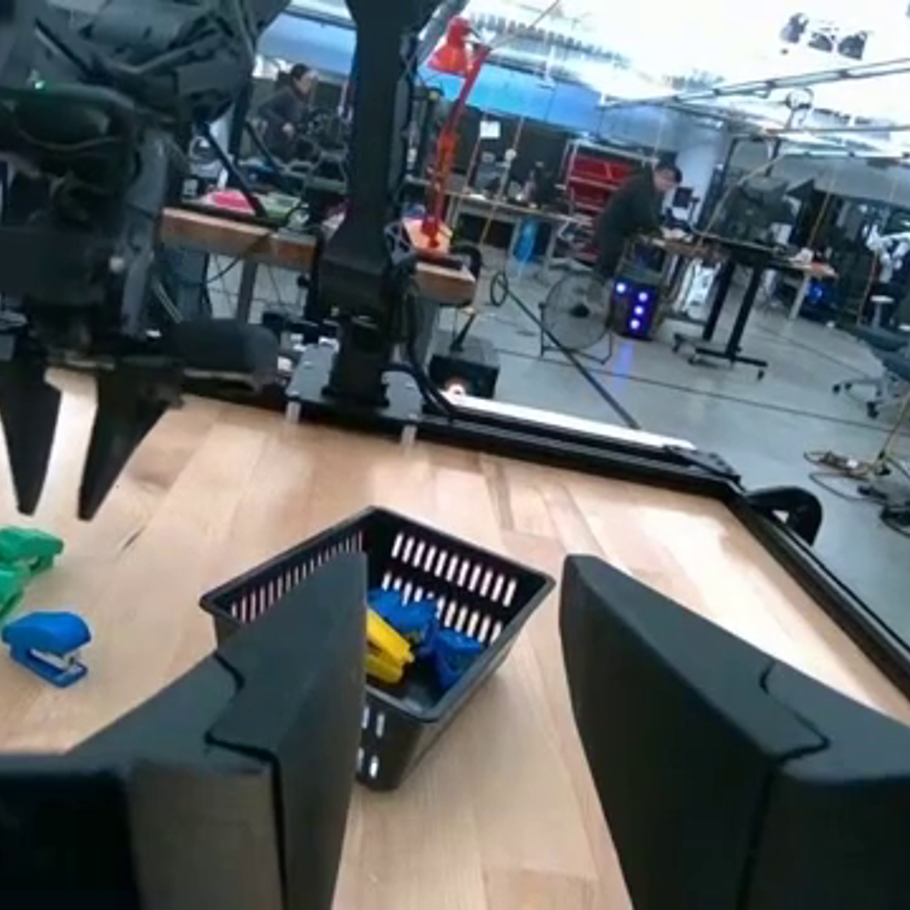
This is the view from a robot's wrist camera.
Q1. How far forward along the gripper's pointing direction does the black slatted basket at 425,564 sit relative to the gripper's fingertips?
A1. Around 0.307 meters to go.

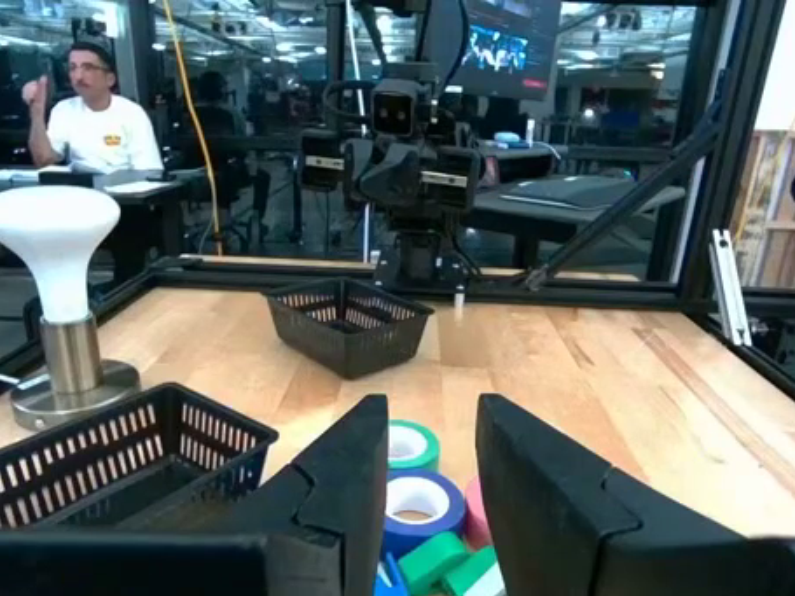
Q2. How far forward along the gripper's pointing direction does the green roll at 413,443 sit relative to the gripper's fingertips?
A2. Around 0.248 meters to go.

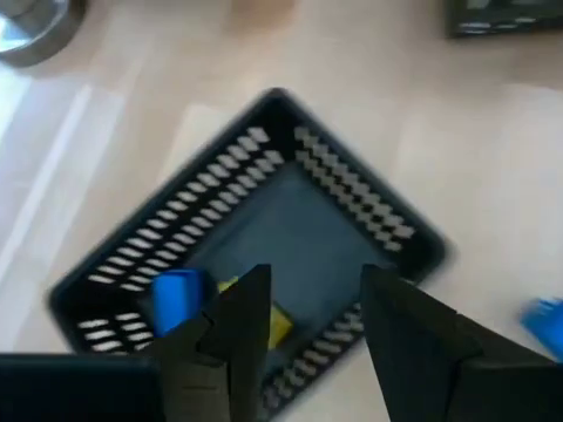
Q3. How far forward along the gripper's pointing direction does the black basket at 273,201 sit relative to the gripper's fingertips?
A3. Around 0.119 meters to go.

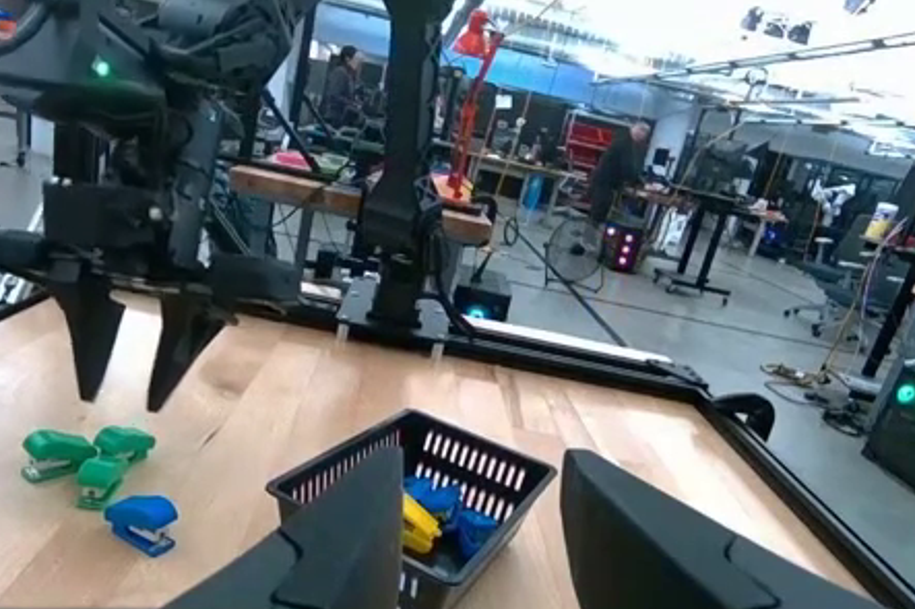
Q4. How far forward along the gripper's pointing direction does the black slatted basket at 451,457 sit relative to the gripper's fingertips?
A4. Around 0.309 meters to go.

